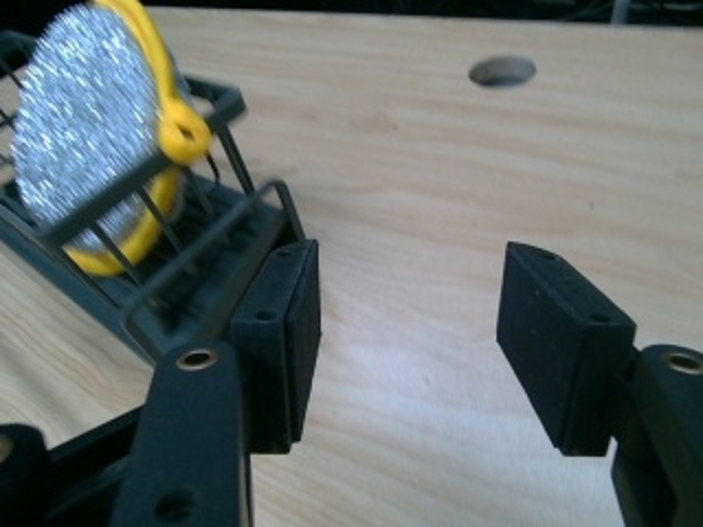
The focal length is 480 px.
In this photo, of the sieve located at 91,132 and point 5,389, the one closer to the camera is the sieve located at 91,132.
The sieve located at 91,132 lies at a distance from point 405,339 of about 16 centimetres.
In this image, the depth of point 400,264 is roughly 25 centimetres.
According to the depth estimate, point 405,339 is 22 centimetres from the camera.
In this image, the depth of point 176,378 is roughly 7 centimetres.
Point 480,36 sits 40 centimetres from the camera.
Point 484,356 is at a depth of 20 centimetres.
